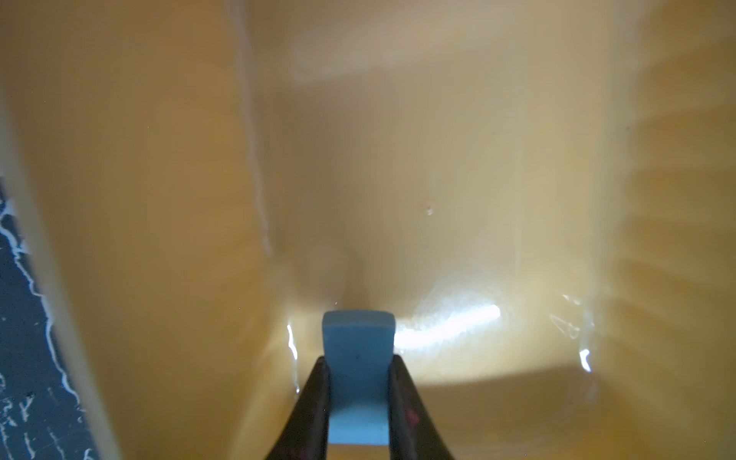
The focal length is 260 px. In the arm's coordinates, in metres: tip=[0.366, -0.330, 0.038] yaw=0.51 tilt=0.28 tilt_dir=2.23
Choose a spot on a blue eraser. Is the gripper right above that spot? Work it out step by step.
Blue eraser: at (356, 331)
Where the gripper would land: (360, 370)
Offset right in the image ≈ 0.000 m
Offset up in the image ≈ 0.021 m
Image right, in the arm's axes = (cos(yaw), sin(yaw)) = (cos(0.51), sin(0.51)) = (0.873, 0.488)
Image up, in the arm's axes = (-sin(yaw), cos(yaw)) = (-0.488, 0.873)
Move = offset right · image right + offset up · image up = 0.000 · (0.873, 0.488) + 0.021 · (-0.488, 0.873) = (-0.010, 0.018) m
Target = tip + move = (0.366, -0.330) + (-0.010, 0.018) = (0.356, -0.312) m
Length of the move = √((-0.010)² + 0.018²) = 0.021 m
Lined up (within 0.02 m)? 0.021 ≥ 0.02, so no
